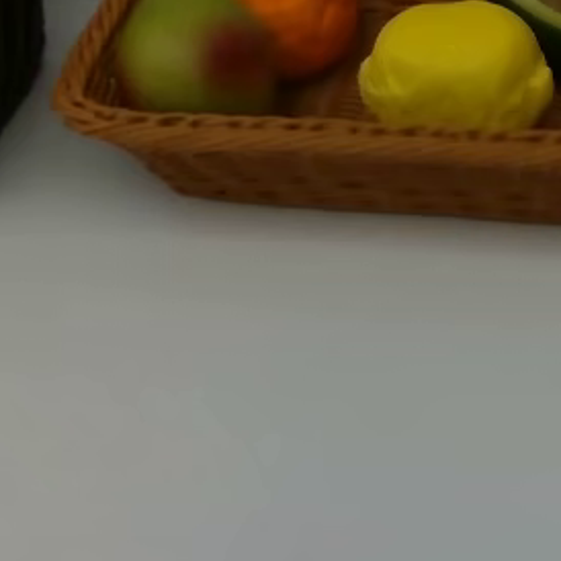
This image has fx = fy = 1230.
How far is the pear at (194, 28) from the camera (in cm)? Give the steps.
True size ≈ 6.2 cm
Edges: (121, 28), (265, 28)
Size in pixels = 265 - 121 = 144 px
Distance from the camera = focal length × true size / size in pixels = 1230 × 6.2 / 144 = 53.0 cm
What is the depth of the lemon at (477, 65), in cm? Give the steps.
True size ≈ 8.3 cm
Edges: (361, 65), (547, 65)
Size in pixels = 547 - 361 = 186 px
Distance from the camera = focal length × true size / size in pixels = 1230 × 8.3 / 186 = 54.9 cm
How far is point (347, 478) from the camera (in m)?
0.47
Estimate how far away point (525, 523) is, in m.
0.45
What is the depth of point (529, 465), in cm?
46.4
